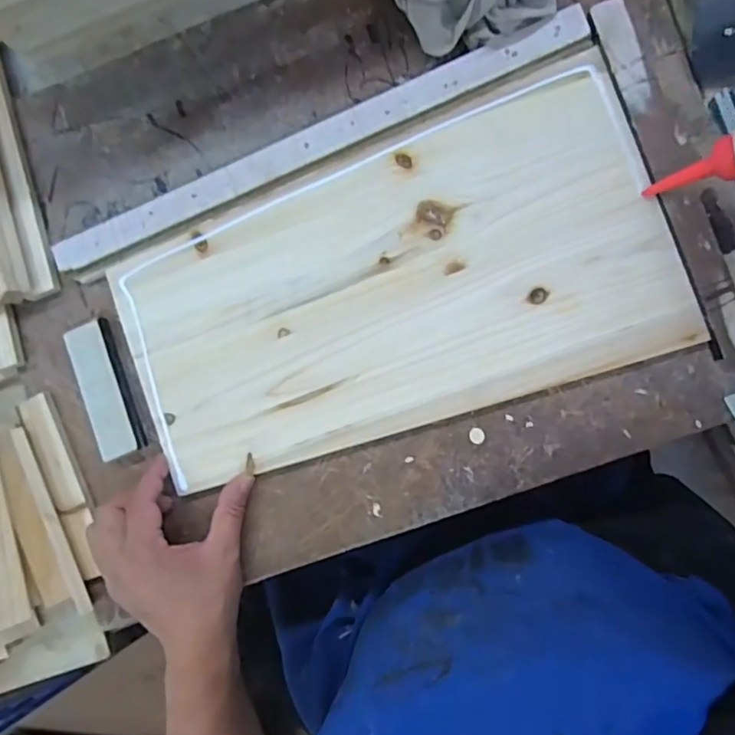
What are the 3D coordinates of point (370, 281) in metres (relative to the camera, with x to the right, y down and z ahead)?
(0.003, -0.067, 0.444)

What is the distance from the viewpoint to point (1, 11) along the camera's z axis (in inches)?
18.37

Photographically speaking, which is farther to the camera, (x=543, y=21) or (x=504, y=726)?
(x=543, y=21)

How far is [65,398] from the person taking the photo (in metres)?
0.486

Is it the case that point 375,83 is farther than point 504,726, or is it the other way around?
point 375,83

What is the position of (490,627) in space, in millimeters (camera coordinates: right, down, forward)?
(79, 166, 342)

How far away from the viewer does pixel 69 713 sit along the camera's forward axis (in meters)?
0.789

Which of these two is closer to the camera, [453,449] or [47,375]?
[453,449]

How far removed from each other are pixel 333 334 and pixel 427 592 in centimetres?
21.3

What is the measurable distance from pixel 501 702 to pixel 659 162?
1.279ft

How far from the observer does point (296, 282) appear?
454 mm

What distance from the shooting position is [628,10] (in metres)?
0.437

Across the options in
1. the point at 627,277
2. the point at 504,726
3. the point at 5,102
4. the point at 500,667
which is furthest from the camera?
the point at 5,102

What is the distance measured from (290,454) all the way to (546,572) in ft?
0.704

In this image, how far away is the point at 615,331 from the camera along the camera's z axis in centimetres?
40.7

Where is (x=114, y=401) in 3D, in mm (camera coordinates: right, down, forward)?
(-201, 28, 462)

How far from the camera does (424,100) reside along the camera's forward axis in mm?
446

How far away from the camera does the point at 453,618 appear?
36.5cm

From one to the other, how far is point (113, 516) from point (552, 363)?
1.145 ft

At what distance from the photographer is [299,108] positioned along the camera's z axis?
1.568 feet

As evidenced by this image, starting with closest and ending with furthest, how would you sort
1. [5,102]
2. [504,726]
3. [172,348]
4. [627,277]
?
[504,726] → [627,277] → [172,348] → [5,102]

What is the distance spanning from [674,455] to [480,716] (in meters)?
0.994

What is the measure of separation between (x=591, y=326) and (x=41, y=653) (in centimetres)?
52.7
